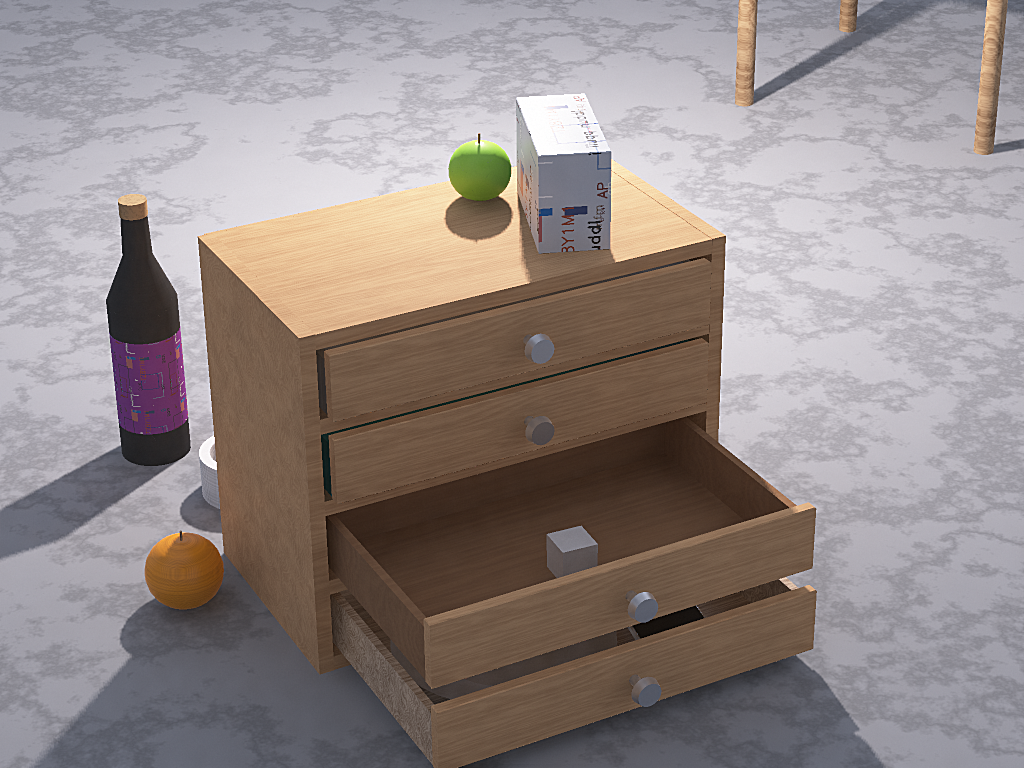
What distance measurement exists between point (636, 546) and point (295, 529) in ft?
1.052

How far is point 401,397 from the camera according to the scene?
2042 mm

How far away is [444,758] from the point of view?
1980 millimetres

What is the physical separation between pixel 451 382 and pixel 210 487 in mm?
450

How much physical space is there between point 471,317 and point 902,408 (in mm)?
730

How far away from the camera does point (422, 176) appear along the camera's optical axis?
3198 mm

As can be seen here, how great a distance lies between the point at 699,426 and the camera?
2.259 meters

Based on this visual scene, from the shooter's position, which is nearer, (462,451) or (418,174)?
(462,451)

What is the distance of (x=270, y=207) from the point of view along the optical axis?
10.197 ft

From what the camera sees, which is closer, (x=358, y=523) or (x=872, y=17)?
(x=358, y=523)

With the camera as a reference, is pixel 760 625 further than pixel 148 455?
No

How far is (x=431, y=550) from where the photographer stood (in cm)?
214.4

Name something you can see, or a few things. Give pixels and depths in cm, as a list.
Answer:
- block (571, 551): 207.6 cm
- bottle (146, 348): 242.5 cm

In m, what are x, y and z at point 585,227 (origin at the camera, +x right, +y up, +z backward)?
(0.068, 0.146, -2.119)

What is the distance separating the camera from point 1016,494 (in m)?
2.422

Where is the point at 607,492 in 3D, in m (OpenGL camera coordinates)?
(0.094, -0.106, -2.234)

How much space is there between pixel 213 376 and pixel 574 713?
0.500m

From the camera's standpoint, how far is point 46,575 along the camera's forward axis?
230.2 centimetres
